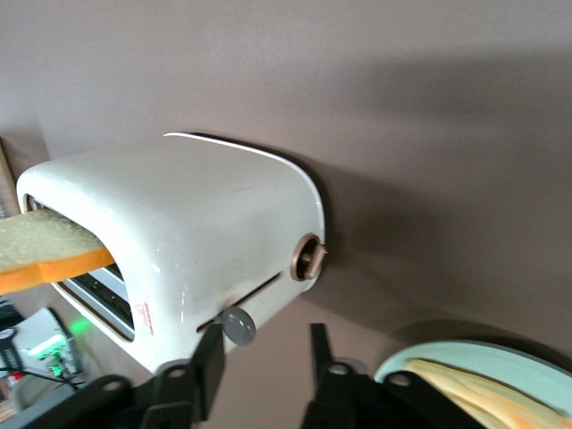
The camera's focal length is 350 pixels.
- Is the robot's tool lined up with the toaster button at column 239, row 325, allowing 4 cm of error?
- yes
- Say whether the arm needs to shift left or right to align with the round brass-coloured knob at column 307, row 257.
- right
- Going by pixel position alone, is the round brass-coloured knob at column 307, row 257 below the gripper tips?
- no
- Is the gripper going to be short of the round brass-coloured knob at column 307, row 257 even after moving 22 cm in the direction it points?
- no
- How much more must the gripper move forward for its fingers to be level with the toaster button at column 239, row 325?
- 4.2 cm
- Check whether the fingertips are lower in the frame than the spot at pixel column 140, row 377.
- no
